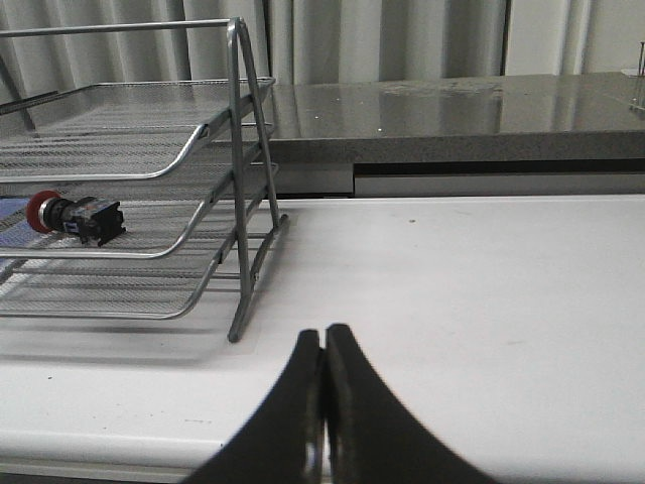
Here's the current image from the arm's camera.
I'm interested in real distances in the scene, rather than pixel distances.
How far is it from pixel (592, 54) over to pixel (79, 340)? ~122.9cm
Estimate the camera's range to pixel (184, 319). ~48.1cm
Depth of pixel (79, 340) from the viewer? ~45.9cm
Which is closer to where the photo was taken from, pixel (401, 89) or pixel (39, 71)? pixel (401, 89)
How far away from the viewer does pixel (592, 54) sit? ~117.3cm
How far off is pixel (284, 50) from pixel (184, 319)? ~93.7cm
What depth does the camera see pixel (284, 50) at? ~124.9cm
